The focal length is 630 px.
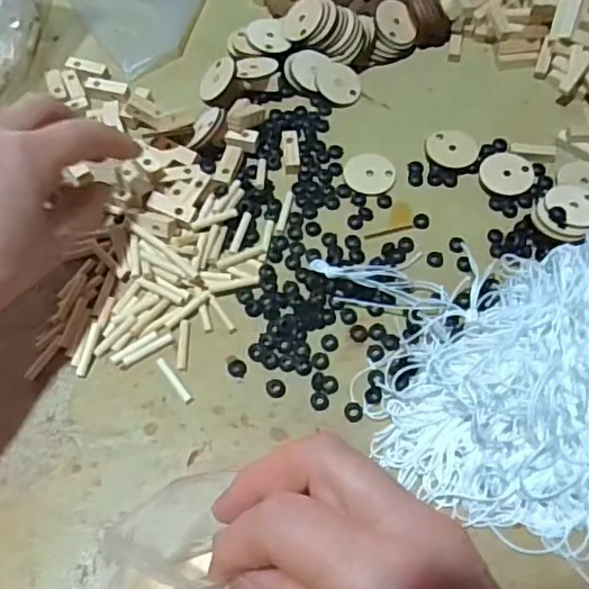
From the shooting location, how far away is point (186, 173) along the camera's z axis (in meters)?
0.409

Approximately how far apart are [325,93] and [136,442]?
27.2 cm

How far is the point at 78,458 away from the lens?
0.332m

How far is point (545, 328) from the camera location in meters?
0.329

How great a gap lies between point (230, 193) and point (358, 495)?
0.803ft

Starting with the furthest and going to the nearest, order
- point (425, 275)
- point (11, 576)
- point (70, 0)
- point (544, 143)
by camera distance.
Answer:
point (70, 0), point (544, 143), point (425, 275), point (11, 576)

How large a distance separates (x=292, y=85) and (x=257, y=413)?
244mm

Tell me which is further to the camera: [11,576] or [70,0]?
[70,0]

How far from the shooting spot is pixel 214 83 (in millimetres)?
445

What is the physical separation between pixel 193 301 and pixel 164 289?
0.019m

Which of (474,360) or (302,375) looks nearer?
(474,360)

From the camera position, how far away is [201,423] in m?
0.340

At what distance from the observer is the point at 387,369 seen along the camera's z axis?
1.146ft

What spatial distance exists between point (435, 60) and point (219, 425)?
31.6cm

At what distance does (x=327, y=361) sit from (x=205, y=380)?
70 millimetres

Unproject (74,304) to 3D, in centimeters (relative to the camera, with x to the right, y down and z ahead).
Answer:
(-12.9, 0.6, 36.7)

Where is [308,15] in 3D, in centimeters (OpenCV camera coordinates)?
(1.0, -20.1, 45.1)

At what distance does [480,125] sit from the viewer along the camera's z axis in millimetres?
438

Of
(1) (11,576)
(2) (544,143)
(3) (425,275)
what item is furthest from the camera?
(2) (544,143)

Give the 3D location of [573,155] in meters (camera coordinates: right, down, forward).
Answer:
(0.190, -0.094, 0.425)

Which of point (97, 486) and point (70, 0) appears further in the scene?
point (70, 0)

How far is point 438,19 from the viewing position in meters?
0.468

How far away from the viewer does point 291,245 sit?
0.394 meters
